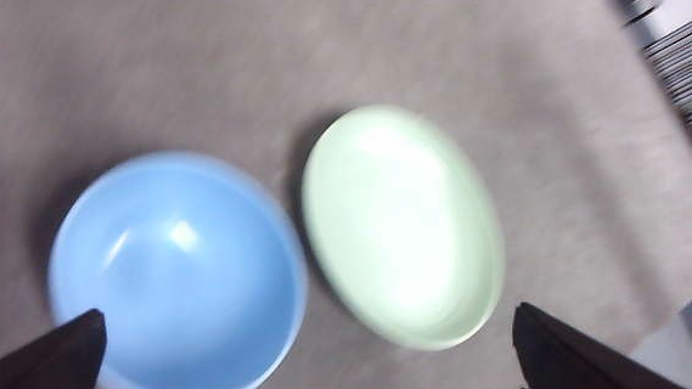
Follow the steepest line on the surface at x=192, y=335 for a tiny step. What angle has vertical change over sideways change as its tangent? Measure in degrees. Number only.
33
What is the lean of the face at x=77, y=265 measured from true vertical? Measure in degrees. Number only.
36
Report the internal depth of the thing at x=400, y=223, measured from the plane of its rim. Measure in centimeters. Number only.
2
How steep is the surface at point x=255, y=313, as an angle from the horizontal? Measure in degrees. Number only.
54
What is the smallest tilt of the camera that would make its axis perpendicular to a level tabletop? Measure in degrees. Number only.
43
